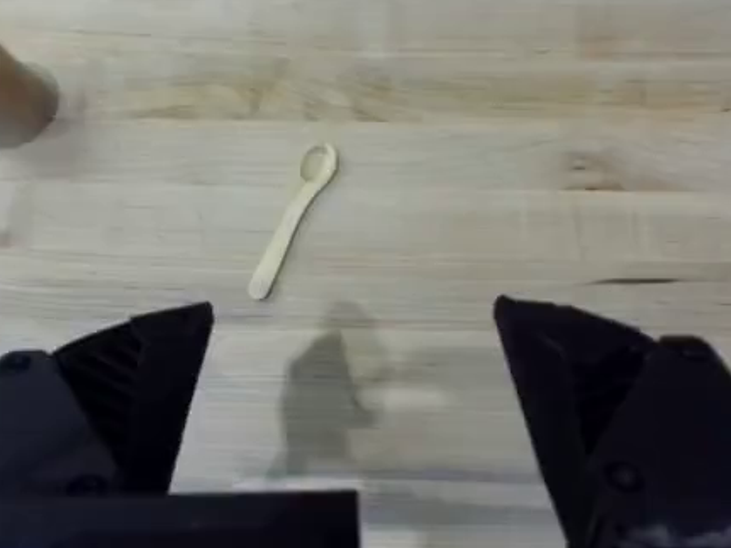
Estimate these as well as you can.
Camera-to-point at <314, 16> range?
Around 16.7 inches.

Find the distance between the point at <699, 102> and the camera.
Around 16.0 inches.

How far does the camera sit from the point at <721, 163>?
Around 15.7 inches.

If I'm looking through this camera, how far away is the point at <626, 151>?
Around 15.8 inches.

